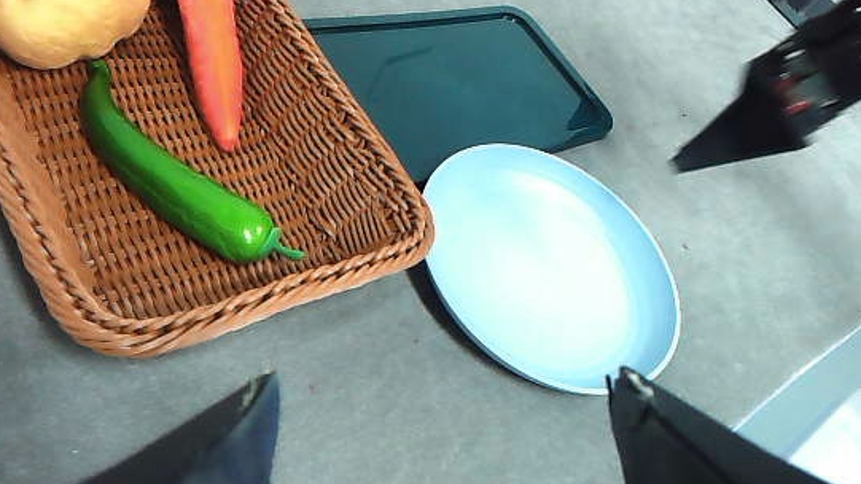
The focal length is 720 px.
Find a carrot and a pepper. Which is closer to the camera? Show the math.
Carrot: pixel (209, 16), depth ≈ 43.3 cm
Pepper: pixel (174, 183), depth ≈ 37.1 cm
Depths: 37.1 < 43.3
Answer: pepper
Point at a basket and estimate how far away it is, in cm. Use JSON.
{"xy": [67, 292], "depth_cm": 29.3}
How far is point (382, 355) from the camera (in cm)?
41.2
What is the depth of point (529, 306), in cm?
48.4
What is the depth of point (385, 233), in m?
0.409
